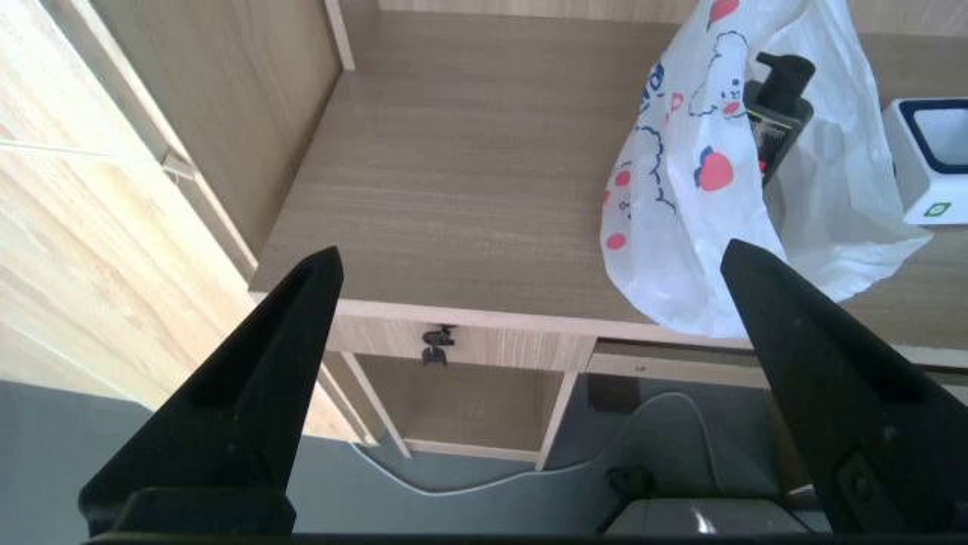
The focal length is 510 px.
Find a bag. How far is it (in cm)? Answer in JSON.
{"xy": [684, 196], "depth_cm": 36.5}
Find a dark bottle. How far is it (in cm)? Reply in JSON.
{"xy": [781, 111], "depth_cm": 42.9}
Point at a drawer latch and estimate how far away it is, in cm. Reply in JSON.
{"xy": [439, 339], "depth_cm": 48.1}
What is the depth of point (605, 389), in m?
1.15
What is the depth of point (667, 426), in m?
1.10
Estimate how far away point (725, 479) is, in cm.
104.0
